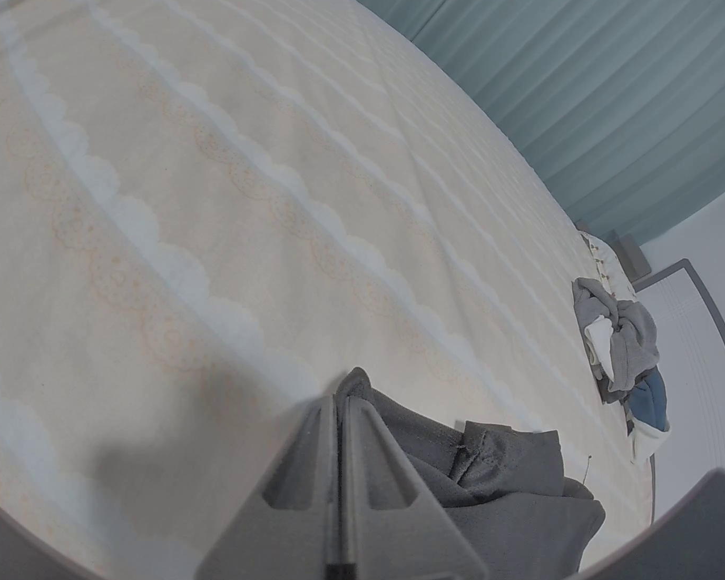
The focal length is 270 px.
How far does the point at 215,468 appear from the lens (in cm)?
7.2

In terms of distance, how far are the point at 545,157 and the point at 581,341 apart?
1.25 meters

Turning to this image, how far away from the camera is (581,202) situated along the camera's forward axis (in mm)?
1256

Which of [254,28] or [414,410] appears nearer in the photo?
[414,410]

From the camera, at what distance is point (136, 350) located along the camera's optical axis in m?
0.07

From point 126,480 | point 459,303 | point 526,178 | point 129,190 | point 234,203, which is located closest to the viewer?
point 126,480

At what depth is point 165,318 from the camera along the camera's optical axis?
0.08 meters

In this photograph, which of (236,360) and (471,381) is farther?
(471,381)

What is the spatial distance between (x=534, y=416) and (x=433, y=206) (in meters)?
0.20

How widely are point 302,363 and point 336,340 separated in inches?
0.78

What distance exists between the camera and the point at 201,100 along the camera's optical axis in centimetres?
12.0

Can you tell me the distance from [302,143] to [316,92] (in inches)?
3.28

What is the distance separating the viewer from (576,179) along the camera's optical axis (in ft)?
3.83

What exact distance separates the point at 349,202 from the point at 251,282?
0.08m

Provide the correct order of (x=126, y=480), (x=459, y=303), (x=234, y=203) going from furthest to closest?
1. (x=459, y=303)
2. (x=234, y=203)
3. (x=126, y=480)

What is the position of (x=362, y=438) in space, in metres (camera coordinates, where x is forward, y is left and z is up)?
(0.071, -0.001, -0.041)

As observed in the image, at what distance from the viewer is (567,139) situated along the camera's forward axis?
105.9 cm

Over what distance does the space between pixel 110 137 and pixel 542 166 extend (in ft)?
5.40

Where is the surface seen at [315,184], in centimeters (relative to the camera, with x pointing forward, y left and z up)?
(14.8, 2.7, 6.1)

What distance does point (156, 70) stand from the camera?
0.11 metres

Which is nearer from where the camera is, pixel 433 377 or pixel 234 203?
pixel 234 203

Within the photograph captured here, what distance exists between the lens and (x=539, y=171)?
1228 millimetres

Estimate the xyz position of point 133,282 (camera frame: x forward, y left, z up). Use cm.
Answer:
(7.6, 7.9, 0.1)
